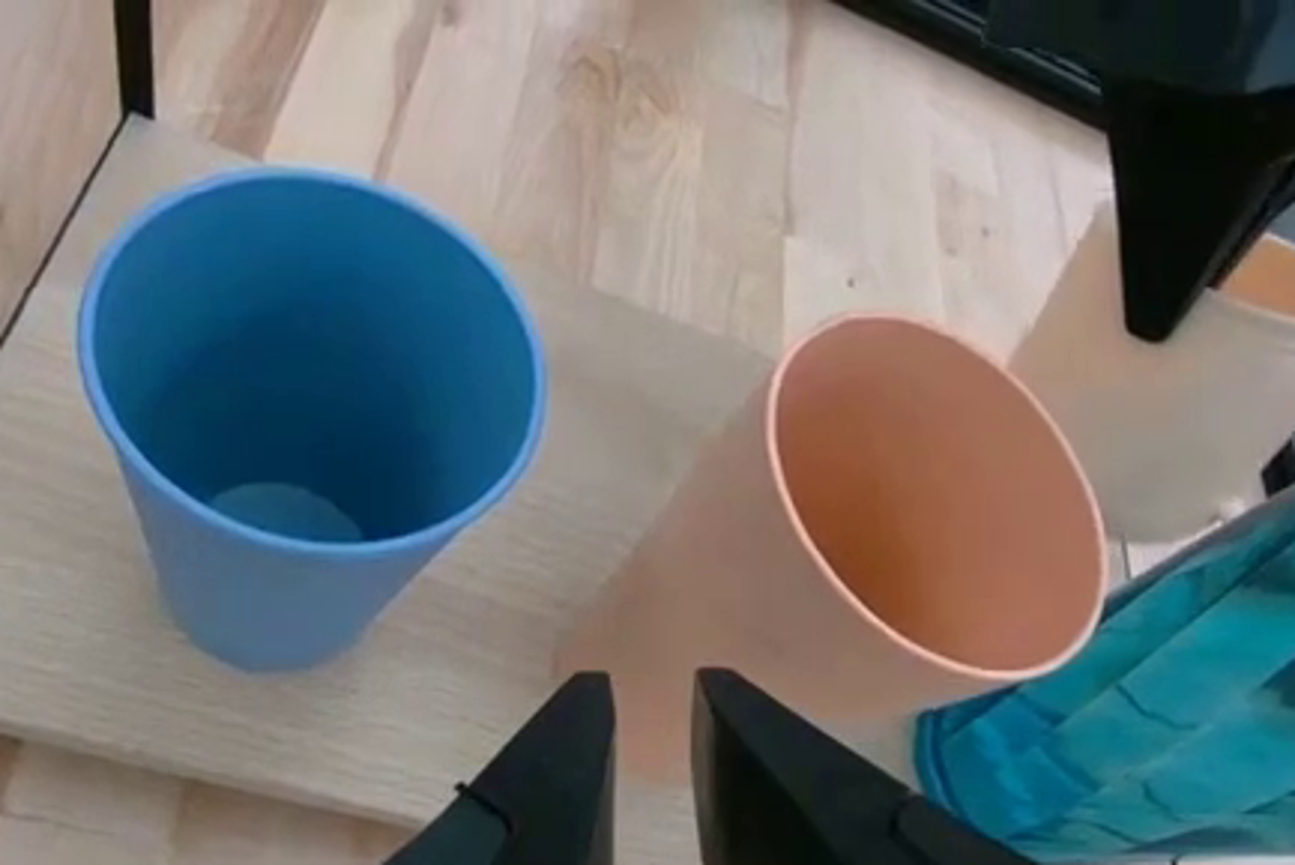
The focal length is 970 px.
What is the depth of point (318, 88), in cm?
39.9
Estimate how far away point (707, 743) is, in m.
0.10
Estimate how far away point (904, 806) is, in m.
0.07
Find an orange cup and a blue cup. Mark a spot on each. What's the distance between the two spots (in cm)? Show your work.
Orange cup: pixel (880, 528), depth ≈ 23.0 cm
Blue cup: pixel (306, 339), depth ≈ 22.0 cm
Offset across the image ≈ 14.1 cm
Depth offset = 23.0 - 22.0 = 1.0 cm
Distance = √(offset across the image² + depth offset²) = √(14.1² + 1.0²) = 14.1 cm
